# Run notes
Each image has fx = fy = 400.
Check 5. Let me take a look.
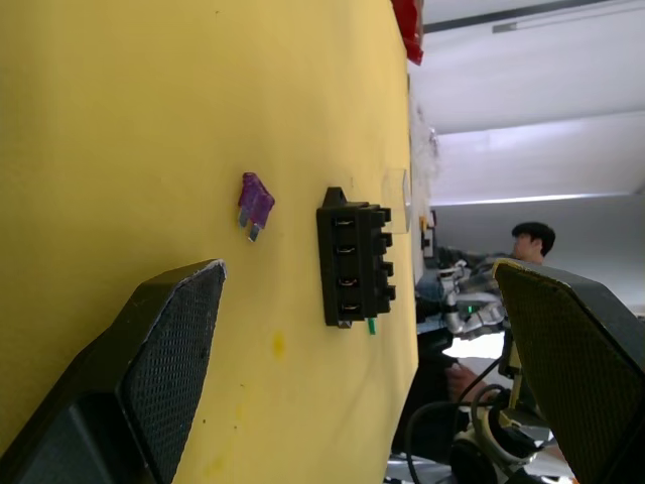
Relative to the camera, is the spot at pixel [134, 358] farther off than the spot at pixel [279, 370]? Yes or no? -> no
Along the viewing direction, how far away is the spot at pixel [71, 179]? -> 7.6 cm
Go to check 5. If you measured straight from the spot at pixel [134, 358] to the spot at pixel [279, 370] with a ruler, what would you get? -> 10.1 cm
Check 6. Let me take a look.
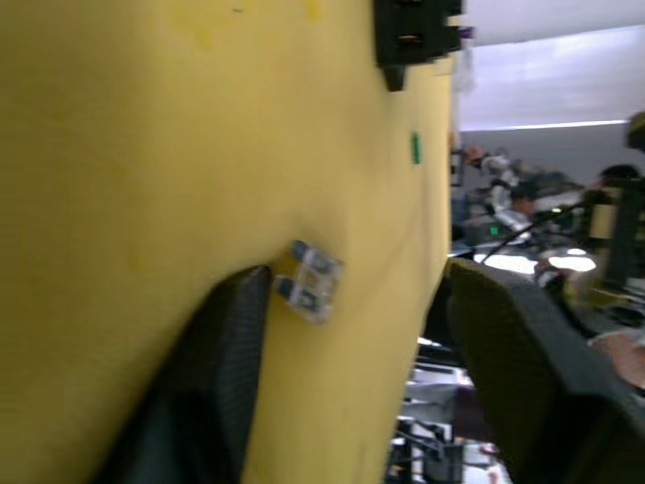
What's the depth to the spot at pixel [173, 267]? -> 7.1 cm
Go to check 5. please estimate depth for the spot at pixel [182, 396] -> 7.2 cm
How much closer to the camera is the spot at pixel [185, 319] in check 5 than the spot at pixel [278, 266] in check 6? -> 2.5 cm
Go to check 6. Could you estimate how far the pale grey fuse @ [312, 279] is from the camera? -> 9.7 cm
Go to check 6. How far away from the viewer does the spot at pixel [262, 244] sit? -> 9.5 cm
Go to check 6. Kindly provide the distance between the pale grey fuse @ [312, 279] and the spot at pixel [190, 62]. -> 5.3 cm
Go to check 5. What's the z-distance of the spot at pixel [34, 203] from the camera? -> 6.9 cm
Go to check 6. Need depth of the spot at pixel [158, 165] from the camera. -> 6.7 cm
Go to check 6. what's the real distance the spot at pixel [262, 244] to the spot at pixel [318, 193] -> 3.0 cm
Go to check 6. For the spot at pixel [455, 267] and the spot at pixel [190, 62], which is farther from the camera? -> the spot at pixel [455, 267]
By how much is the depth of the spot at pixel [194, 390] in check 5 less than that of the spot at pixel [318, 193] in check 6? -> 4.0 cm
